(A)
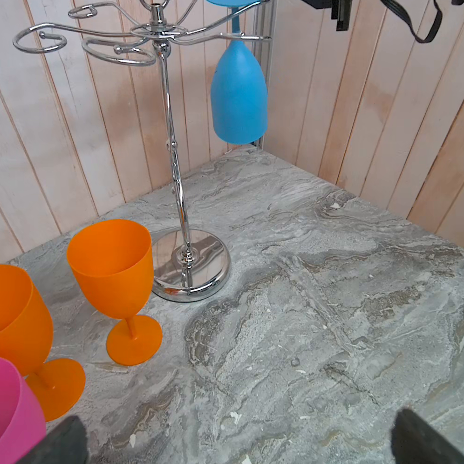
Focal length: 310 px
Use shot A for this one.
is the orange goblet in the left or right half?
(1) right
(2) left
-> (2)
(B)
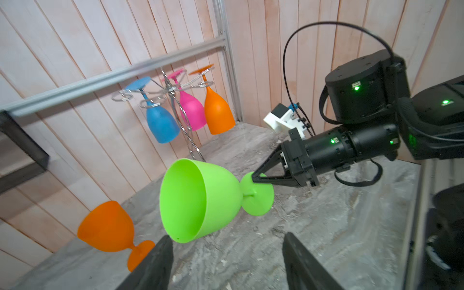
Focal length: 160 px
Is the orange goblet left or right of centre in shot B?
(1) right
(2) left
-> (2)
